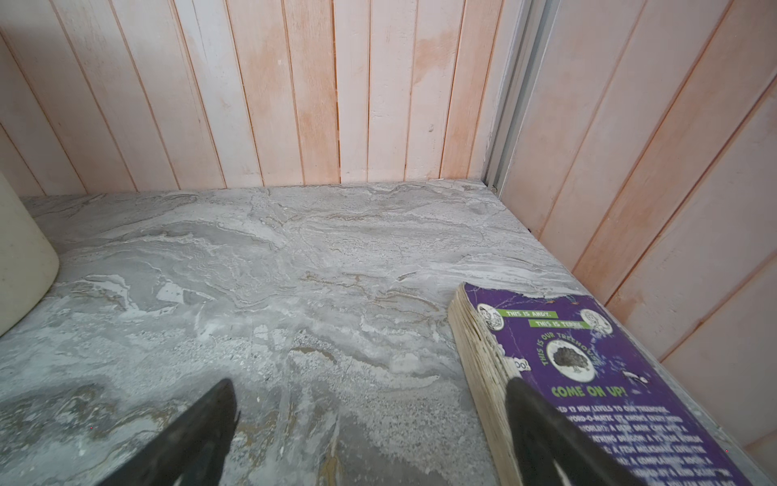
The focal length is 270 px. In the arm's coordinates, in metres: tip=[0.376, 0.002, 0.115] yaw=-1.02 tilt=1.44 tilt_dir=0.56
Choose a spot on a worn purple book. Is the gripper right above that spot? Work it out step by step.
Worn purple book: at (573, 353)
Spot straight below the gripper: below the picture
Gap right in the picture ≈ 0.146 m
Gap up in the picture ≈ 0.066 m
Picture right, in the arm's axes = (cos(yaw), sin(yaw)) = (cos(-1.02), sin(-1.02)) = (0.523, -0.852)
Picture up, in the arm's axes = (-sin(yaw), cos(yaw)) = (0.852, 0.523)
Move = gap right × picture right + gap up × picture up = 0.146 × (0.523, -0.852) + 0.066 × (0.852, 0.523) = (0.133, -0.090) m
Target = tip + move = (0.376, 0.002) + (0.133, -0.090) = (0.509, -0.088) m
Distance to move = √(0.133² + (-0.090)²) = 0.161 m
Lined up (within 0.02 m)? 0.161 ≥ 0.02, so no
